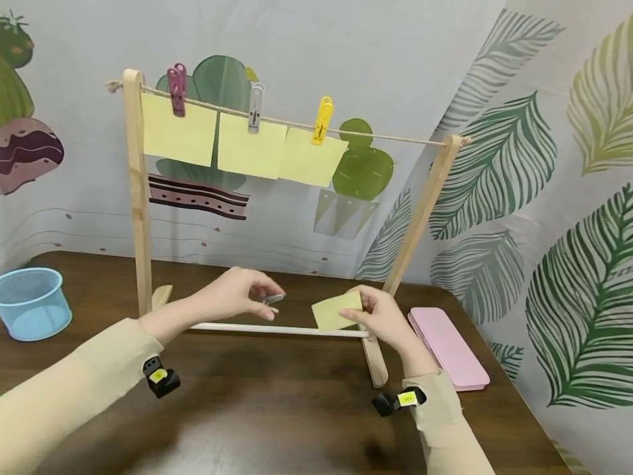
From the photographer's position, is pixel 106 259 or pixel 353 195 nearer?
pixel 353 195

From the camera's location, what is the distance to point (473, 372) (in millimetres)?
587

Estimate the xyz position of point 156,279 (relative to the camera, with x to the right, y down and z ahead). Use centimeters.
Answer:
(-36.5, 10.6, 71.2)

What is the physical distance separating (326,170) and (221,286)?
0.703ft

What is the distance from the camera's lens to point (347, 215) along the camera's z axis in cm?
66.0

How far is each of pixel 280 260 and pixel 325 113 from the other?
0.47 meters

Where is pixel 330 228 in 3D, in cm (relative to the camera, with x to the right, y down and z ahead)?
(3.1, -2.3, 68.0)

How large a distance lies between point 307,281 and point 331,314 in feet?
1.18

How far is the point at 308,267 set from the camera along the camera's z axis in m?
0.78

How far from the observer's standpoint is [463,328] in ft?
2.31

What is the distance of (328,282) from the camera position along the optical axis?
840mm

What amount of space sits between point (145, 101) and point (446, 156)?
355 millimetres

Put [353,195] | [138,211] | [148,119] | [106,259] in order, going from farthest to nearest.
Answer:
[106,259], [353,195], [138,211], [148,119]

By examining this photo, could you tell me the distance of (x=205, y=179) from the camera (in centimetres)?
59.3

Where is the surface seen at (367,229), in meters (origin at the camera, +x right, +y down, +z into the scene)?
(0.114, -0.019, 0.694)

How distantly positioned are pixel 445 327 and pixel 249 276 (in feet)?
1.54

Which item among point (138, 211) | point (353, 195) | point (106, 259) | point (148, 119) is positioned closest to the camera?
point (148, 119)

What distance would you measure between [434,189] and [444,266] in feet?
1.46

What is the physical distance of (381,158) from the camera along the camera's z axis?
1.881ft

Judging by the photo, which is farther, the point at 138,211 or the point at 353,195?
the point at 353,195

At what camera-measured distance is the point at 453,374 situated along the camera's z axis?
0.58 metres

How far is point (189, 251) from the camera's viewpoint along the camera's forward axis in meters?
0.72

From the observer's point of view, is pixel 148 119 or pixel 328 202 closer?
pixel 148 119
